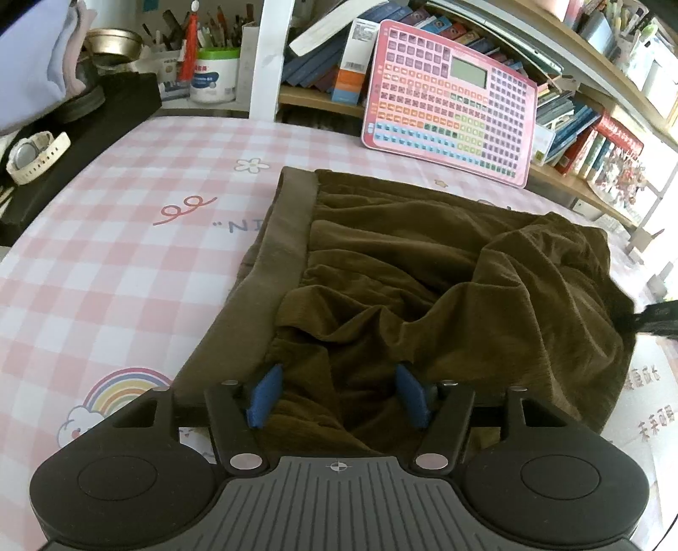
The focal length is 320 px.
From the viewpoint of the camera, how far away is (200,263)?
21.1cm

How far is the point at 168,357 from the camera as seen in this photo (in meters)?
0.16

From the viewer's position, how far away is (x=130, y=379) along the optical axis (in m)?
0.14

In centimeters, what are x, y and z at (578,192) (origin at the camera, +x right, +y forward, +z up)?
(50.7, 51.0, 21.3)

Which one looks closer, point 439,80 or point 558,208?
point 439,80

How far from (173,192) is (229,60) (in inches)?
12.21

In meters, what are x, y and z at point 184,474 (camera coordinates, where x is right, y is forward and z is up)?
(-0.032, 0.052, -0.037)

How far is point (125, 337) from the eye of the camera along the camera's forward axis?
15.9 centimetres

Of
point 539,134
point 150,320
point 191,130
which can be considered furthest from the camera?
point 539,134

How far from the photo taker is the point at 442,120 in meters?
0.41

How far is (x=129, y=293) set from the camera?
18.0cm

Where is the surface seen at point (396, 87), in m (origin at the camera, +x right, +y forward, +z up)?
(0.080, 0.377, 0.290)

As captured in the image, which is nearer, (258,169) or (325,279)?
(325,279)

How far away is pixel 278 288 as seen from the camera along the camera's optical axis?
0.17m

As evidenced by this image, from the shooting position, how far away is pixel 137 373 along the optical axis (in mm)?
148

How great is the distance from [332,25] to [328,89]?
137 millimetres

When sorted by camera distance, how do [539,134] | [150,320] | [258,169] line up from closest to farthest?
[150,320]
[258,169]
[539,134]

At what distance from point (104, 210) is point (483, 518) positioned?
12.83 inches

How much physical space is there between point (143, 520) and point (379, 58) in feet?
1.62

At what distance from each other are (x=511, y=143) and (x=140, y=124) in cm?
59.3

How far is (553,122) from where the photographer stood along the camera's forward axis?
1.516ft

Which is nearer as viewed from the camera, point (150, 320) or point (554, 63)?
point (150, 320)

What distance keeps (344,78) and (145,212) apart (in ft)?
1.12
